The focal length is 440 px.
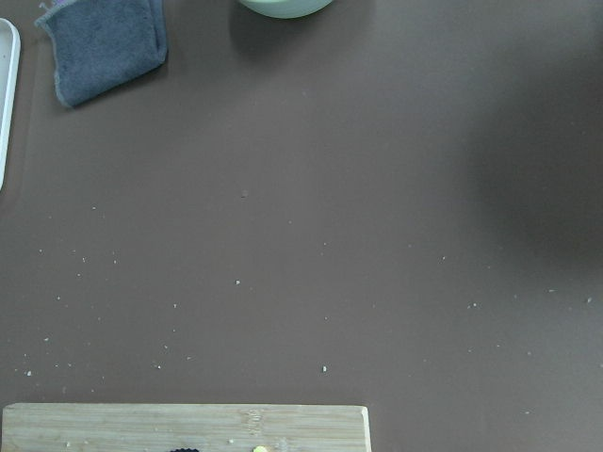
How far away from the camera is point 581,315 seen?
29.5cm

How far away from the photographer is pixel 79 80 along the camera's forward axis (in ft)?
1.43

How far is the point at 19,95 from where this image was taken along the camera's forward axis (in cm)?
47.3

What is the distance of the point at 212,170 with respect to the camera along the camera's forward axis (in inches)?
15.42

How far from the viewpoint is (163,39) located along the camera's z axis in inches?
16.62

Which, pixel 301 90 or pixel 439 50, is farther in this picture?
pixel 301 90

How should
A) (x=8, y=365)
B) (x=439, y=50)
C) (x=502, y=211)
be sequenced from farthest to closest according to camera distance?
(x=8, y=365)
(x=439, y=50)
(x=502, y=211)

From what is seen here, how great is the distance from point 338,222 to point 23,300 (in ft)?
1.06

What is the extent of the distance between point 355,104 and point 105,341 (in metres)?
0.30

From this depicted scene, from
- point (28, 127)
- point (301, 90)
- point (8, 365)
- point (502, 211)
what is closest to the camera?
point (502, 211)

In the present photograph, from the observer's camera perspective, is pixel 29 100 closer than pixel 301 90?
No

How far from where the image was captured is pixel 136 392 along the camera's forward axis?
14.90 inches

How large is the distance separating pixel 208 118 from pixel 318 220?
0.474 ft

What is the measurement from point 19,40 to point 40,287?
27.9cm

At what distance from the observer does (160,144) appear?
412mm

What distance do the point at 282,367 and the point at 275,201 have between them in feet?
0.44

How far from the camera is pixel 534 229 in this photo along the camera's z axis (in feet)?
1.02

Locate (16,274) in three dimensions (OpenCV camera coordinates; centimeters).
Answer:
(-28.7, 5.0, 43.5)

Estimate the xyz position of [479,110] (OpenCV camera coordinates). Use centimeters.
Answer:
(13.6, -8.8, 33.5)

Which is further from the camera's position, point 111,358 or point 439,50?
point 111,358

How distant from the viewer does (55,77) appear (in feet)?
1.47

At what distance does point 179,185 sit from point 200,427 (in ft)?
0.68

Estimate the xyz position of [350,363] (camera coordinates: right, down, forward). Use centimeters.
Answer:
(3.6, 10.6, 33.3)
